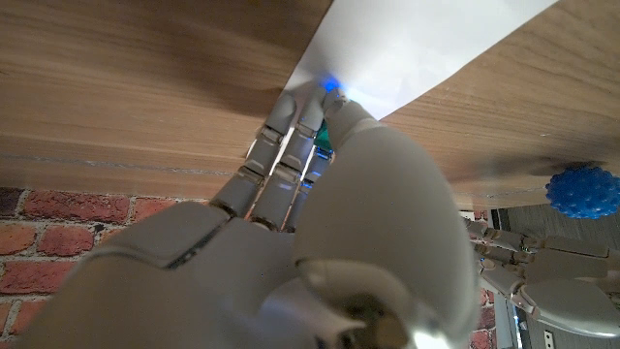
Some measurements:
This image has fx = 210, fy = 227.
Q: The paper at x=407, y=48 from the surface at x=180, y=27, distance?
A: About 110 mm.
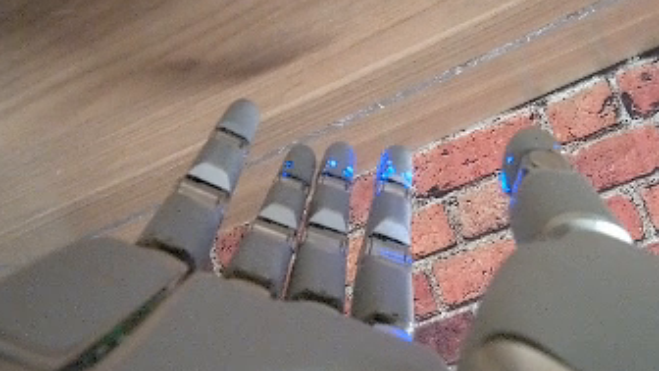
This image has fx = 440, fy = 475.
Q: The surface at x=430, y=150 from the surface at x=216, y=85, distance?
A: About 418 mm.
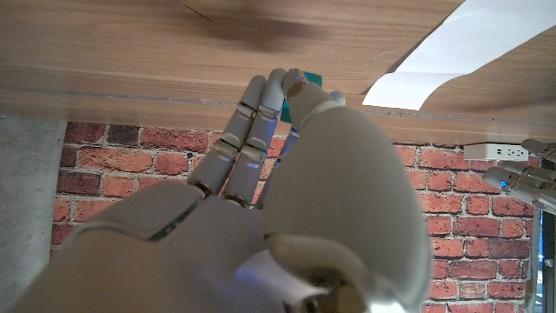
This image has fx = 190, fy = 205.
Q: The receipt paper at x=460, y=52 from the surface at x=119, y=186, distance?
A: About 755 mm.
